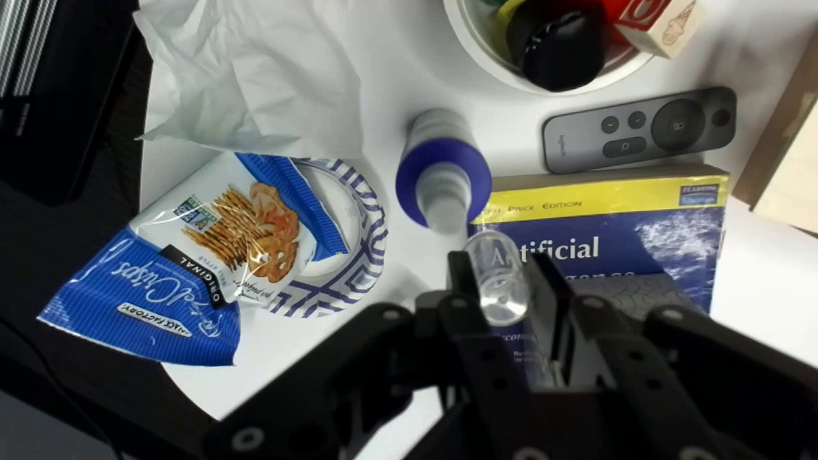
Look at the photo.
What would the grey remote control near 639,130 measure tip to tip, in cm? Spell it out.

Fourteen centimetres

